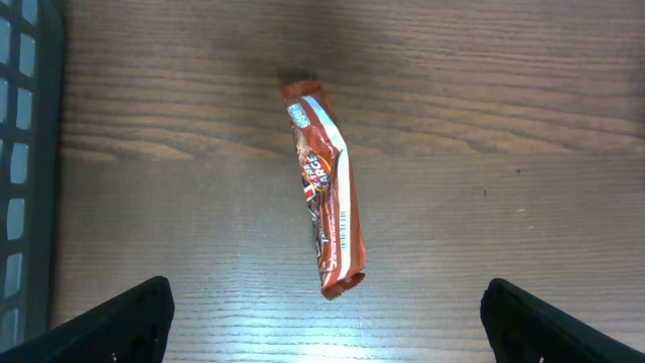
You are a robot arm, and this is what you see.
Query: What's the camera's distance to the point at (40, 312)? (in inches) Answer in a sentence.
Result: The range from the camera to the point at (40, 312) is 10 inches.
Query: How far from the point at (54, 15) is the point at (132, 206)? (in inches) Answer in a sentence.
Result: The distance separating the point at (132, 206) and the point at (54, 15) is roughly 6 inches.
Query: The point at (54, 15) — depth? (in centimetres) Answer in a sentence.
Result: From the lens, the point at (54, 15) is about 25 centimetres away.
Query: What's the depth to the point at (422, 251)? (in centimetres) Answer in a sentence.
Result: The point at (422, 251) lies at roughly 29 centimetres from the camera.
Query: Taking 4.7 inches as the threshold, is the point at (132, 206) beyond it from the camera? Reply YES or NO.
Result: YES
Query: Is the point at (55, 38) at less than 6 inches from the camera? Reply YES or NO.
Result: NO
